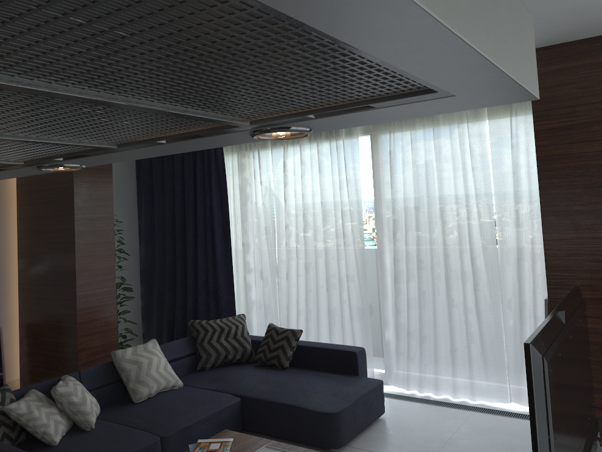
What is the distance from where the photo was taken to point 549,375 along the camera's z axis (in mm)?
1765

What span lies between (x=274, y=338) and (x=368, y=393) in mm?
1137

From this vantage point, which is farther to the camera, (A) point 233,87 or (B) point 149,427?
(B) point 149,427

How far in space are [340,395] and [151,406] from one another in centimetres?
144

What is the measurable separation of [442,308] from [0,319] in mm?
4566

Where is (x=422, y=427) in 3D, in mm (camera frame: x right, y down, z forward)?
(958, 1573, 4387)

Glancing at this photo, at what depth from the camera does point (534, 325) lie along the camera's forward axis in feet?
14.8

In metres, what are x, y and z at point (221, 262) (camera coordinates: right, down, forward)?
(-0.94, 0.43, 6.40)

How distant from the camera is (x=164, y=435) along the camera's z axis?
148 inches

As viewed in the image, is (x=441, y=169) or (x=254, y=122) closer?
(x=254, y=122)

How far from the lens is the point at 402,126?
5.06 metres

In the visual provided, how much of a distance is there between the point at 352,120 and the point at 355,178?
199 inches

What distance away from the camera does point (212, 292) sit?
651 cm

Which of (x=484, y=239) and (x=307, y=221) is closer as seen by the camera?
(x=484, y=239)

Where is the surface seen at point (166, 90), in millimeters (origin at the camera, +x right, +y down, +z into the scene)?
(-77, -78, 302)

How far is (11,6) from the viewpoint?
17 centimetres

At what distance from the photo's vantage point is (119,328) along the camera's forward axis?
6.94 m

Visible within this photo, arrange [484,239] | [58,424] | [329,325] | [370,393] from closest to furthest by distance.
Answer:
1. [58,424]
2. [370,393]
3. [484,239]
4. [329,325]

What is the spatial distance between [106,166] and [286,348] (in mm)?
2619

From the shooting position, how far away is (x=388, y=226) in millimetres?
5233

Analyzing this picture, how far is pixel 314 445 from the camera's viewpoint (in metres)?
4.07

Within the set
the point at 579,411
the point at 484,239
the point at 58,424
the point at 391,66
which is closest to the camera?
the point at 391,66

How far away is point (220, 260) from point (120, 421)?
8.59 ft
